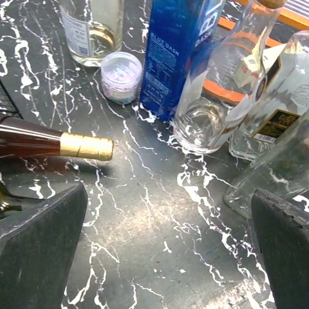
Seen from the camera, the small jar at pixel [121, 67] lies at a depth of 40.2 centimeters.
Lining my fingers up with the small jar at pixel [121, 67] takes a sideways move of 7.0 centimeters to the left.
